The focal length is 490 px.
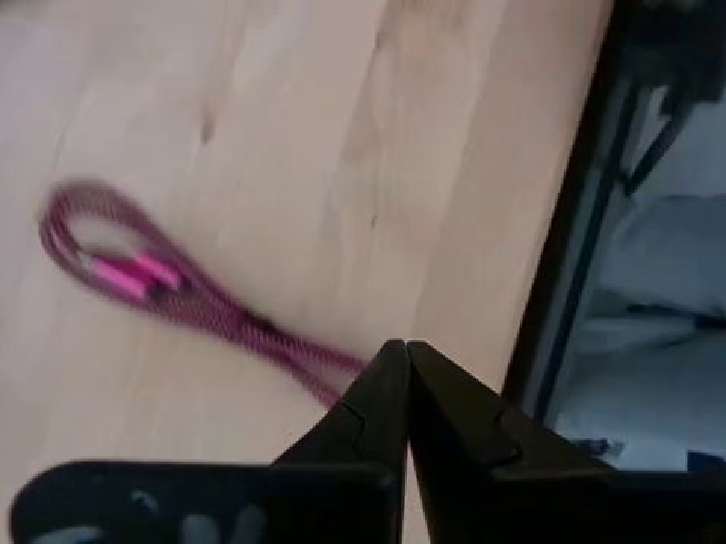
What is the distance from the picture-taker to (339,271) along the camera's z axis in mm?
187

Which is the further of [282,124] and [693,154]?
[693,154]

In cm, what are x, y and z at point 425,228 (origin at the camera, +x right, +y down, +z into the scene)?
(2.5, -1.7, 19.6)

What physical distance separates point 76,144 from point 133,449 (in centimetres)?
10.8

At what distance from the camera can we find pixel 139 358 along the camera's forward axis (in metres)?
0.169

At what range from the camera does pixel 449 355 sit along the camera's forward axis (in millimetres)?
201

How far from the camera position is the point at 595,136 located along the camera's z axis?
0.211m

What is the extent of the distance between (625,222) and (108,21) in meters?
0.217

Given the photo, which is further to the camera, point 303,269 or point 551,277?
point 551,277

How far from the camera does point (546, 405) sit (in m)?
0.208

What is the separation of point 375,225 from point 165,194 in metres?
0.078

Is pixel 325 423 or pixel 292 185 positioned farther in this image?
pixel 292 185

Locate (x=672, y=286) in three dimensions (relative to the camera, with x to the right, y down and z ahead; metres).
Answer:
(0.146, 0.007, 0.235)

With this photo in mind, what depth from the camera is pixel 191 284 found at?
16.6 cm

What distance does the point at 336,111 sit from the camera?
186mm

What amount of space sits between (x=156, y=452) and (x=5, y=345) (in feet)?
0.204

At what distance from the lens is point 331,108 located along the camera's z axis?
0.185 m
